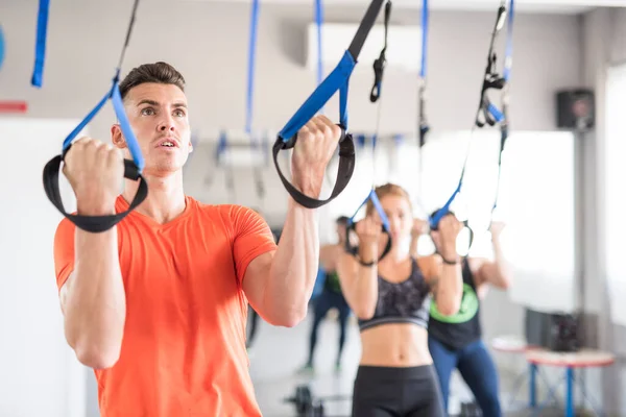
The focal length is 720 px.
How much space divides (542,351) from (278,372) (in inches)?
75.4

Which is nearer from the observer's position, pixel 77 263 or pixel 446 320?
pixel 77 263

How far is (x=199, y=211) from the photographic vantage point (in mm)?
1637

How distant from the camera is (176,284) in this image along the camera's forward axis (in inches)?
58.8

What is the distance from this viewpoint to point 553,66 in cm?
495

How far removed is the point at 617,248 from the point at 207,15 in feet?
10.1

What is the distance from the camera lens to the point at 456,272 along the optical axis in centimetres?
313

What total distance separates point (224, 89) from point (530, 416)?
10.1ft

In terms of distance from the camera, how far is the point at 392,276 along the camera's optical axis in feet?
10.5

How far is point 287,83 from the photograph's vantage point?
15.0 feet

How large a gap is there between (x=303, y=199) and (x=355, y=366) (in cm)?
474

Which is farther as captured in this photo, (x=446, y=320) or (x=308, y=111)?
(x=446, y=320)

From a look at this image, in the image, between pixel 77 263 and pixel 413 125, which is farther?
pixel 413 125

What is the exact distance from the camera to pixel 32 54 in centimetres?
443

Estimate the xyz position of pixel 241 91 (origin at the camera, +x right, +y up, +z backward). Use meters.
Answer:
(-0.45, 0.74, -4.54)

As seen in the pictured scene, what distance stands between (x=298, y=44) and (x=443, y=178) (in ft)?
4.93

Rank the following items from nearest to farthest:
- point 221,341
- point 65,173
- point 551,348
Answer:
point 65,173 < point 221,341 < point 551,348

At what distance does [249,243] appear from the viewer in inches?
61.7

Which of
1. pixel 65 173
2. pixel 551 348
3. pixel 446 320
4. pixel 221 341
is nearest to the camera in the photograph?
pixel 65 173

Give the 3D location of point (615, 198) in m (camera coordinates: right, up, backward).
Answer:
(2.02, 0.07, -4.85)

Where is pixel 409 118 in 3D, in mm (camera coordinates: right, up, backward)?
(629, 588, -4723)

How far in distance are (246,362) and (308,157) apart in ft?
1.74

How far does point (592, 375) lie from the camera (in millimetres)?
5039
